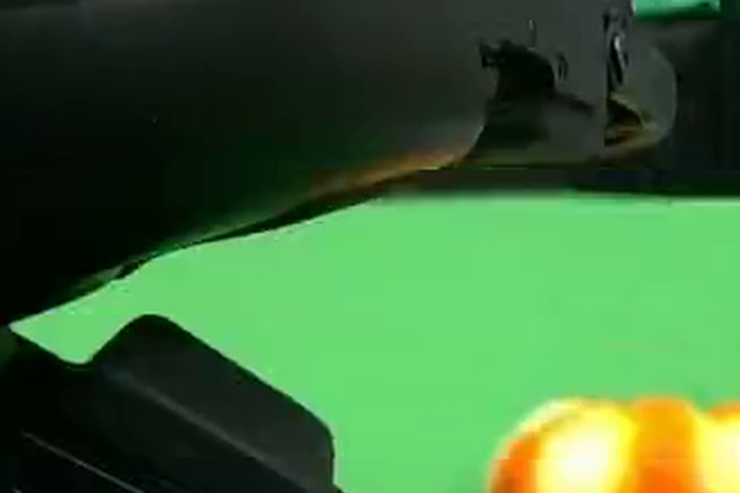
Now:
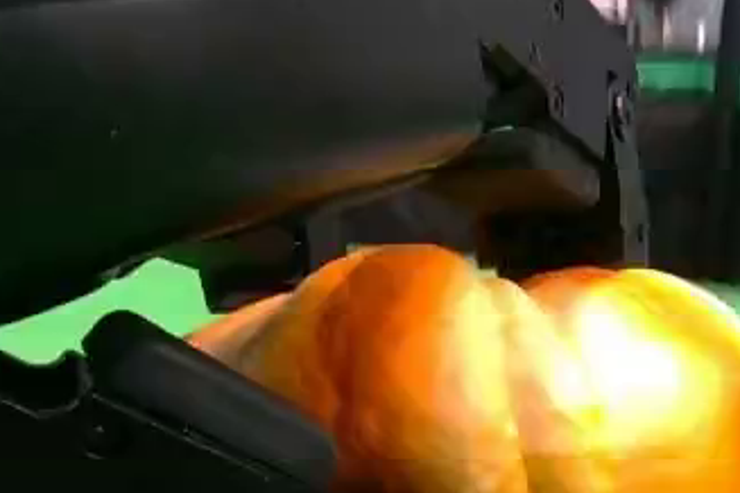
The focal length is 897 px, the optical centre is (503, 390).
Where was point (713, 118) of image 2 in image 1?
[716, 39]
